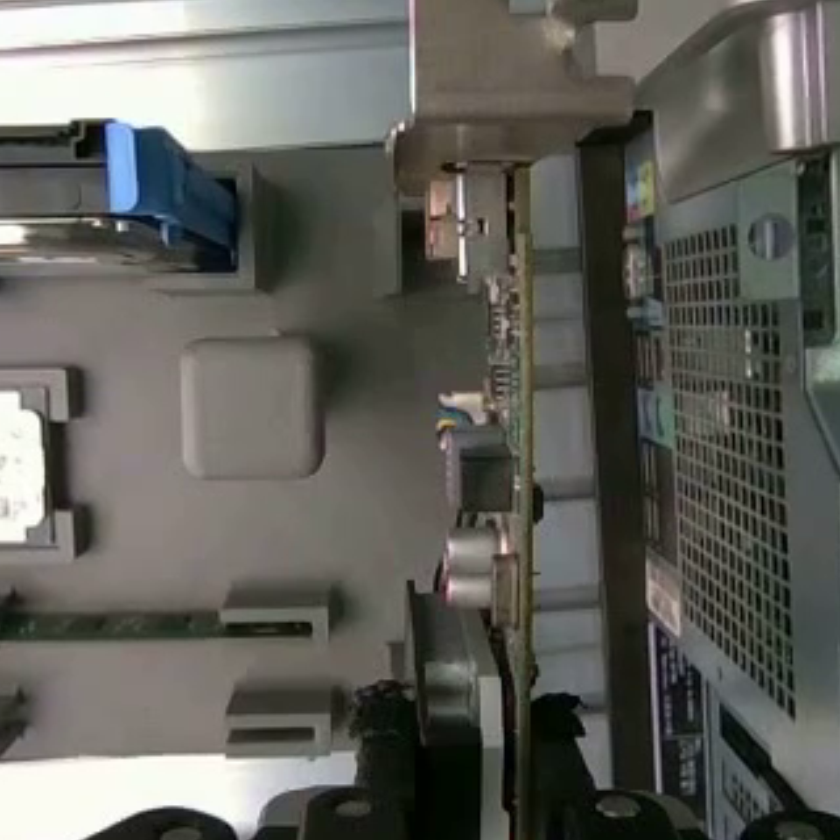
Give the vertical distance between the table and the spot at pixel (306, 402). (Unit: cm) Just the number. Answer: 14.3
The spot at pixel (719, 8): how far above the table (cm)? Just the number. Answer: 15.4
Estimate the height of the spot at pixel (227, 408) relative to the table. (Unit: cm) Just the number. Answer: 14.4
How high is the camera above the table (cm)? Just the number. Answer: 35.6
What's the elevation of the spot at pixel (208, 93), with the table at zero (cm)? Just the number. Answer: 0.0
